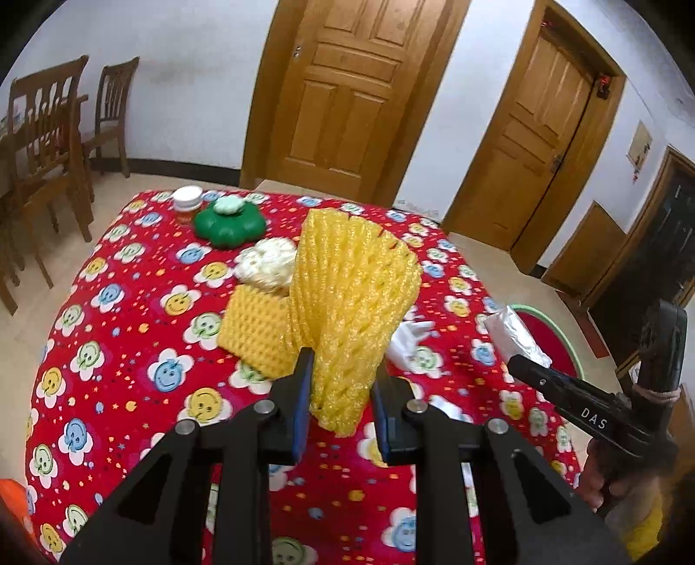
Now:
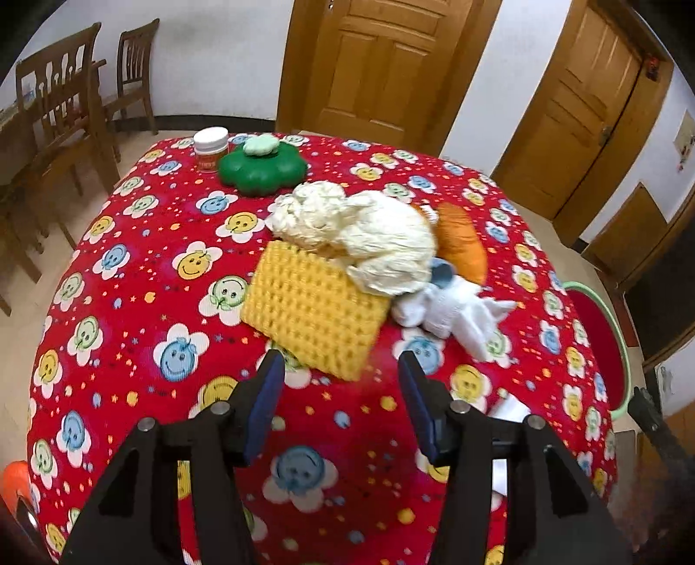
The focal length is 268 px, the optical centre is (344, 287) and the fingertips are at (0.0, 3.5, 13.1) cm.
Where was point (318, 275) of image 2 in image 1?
[274, 310]
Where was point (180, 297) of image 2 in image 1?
[168, 329]
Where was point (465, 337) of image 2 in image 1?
[391, 353]
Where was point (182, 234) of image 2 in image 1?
[167, 278]
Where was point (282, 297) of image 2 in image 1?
[248, 327]
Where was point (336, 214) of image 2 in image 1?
[286, 264]
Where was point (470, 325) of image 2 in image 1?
[394, 343]
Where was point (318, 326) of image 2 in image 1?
[274, 347]
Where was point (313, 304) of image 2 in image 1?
[270, 331]
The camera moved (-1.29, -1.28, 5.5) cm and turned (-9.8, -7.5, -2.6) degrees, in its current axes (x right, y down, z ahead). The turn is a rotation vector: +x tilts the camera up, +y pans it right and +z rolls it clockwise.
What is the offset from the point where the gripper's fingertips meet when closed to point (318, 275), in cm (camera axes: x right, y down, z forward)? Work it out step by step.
Match in image 1: (274, 310)
Lens distortion: small
Without the rotation = (274, 310) rotated by (9.8, 7.5, 2.6) degrees = (311, 262)
Shift in y = 262 − 275 = -13 px
Pixels from centre = 262 − 287 = -25 px
Depth = (focal length × move down − pixels from centre × move ahead) / shift = (268 × (-1.28) − (-25) × 5.5) / (-13) = (-343.04 − (-137.5)) / (-13) = -205.54 / (-13) = 15.8 cm
Right of the camera = (x − centre x) × depth / focal length = (318 − 344) × 15.8 / 268 = -1.5 cm
Down from the camera = (y − centre y) × depth / focal length = (275 − 287) × 15.8 / 268 = -0.7 cm
From the fingertips = (right, down, depth) − fingertips = (-1.5, -0.7, 15.8) − (0.0, 3.5, 13.1) = (-1.5, -4.2, 2.7) cm
Would closing now pinch that exact spot? no
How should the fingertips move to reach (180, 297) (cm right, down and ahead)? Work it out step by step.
Match in image 1: (168, 329)
Lens distortion: too large to triangulate
Depth by eye ≈ 16.2 cm
Right of the camera ≈ -11.5 cm
Down from the camera ≈ 0.7 cm
From the fingertips = (right, down, depth) − fingertips = (-11.5, 0.7, 16.2) − (0.0, 3.5, 13.1) = (-11.5, -2.8, 3.1) cm
Would closing now pinch that exact spot? no
